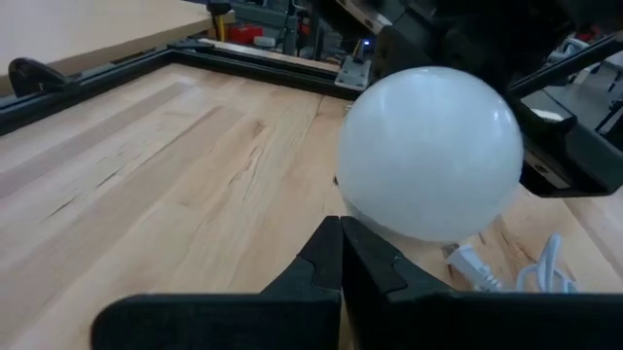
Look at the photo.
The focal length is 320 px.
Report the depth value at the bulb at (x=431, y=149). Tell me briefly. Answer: The bulb at (x=431, y=149) is at a depth of 9 cm.
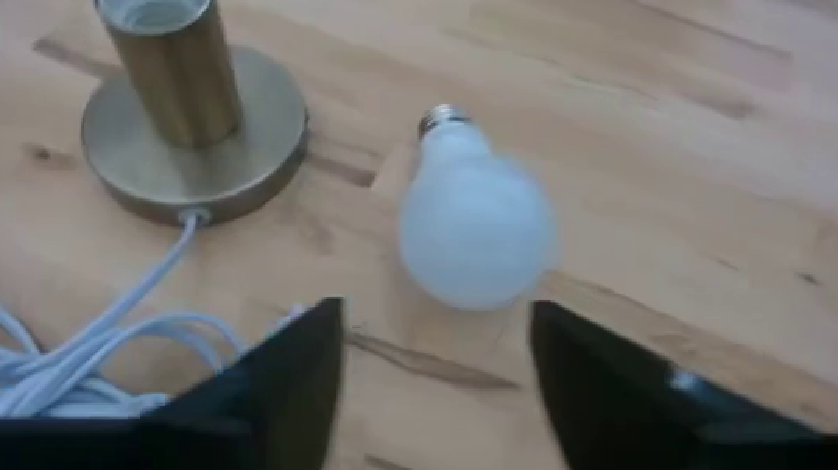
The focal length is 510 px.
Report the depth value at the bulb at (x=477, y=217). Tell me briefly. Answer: The bulb at (x=477, y=217) is at a depth of 17 cm.
